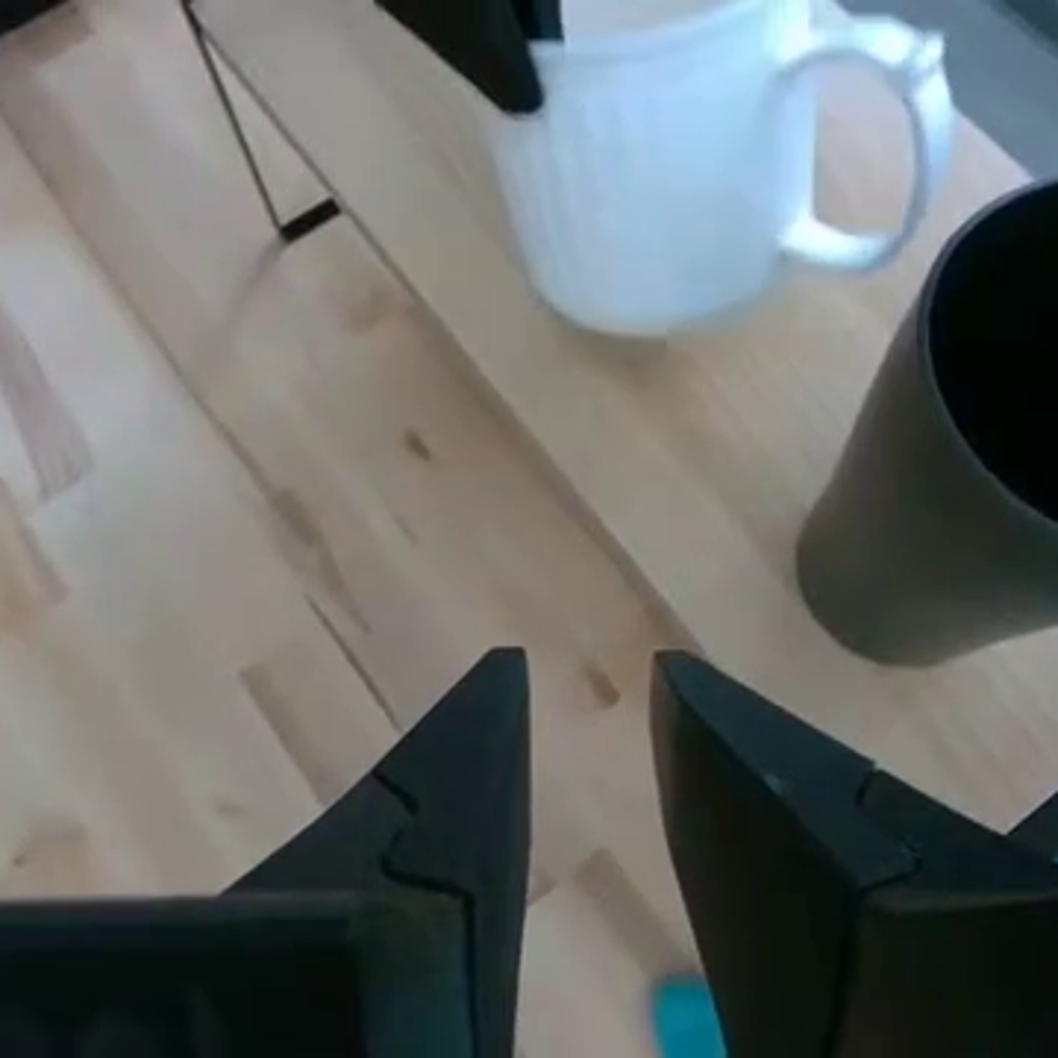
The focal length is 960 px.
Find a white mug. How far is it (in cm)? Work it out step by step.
Position in the image: (653, 166)
Endpoints: (510, 206), (953, 115)
Apparent span = √((953 - 510)² + (206 - 115)²) = 452 px
Actual span ≈ 10.7 cm
Distance from the camera = focal length × actual span / apparent span = 960 × 10.7 / 452 = 22.7 cm
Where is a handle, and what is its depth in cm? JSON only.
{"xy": [915, 48], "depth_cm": 19.6}
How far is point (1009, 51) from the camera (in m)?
1.667
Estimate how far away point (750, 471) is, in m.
0.297
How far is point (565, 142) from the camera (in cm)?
22.2
